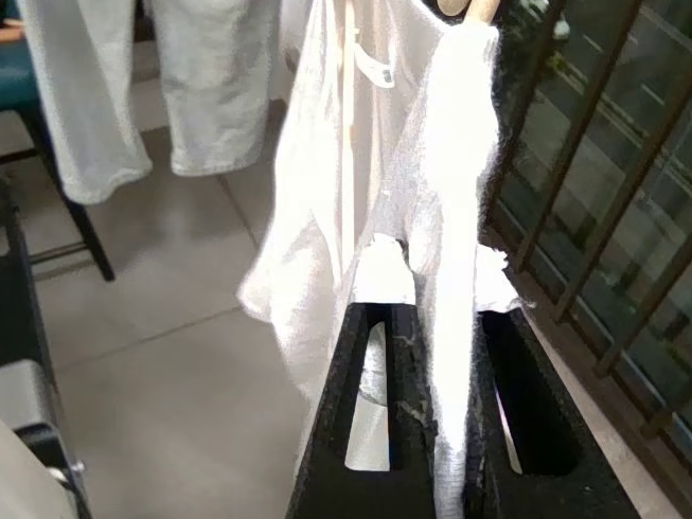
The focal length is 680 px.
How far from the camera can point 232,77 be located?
1.149 meters

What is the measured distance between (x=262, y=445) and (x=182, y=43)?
2.498 ft

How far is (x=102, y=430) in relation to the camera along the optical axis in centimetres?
134.5

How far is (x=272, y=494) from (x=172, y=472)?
198mm

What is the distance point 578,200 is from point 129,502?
0.970 m

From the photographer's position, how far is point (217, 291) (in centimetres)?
158.9

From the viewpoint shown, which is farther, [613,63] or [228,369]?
[228,369]

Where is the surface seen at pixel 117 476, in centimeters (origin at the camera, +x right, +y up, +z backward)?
(-43.5, -41.2, -128.8)

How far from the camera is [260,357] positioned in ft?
4.871

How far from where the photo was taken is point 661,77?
900 millimetres

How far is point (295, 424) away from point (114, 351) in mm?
421

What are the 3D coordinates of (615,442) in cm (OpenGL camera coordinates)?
(44.8, -30.5, -110.8)

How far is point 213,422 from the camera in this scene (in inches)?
54.12

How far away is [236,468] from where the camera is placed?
4.317ft

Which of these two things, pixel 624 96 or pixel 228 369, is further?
pixel 228 369

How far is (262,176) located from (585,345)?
39.06 inches

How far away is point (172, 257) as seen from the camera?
1.644 meters

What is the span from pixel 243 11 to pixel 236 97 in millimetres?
162

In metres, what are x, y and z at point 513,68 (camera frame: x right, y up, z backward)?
(0.286, 0.326, -1.171)

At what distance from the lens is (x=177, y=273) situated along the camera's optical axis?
1.616m
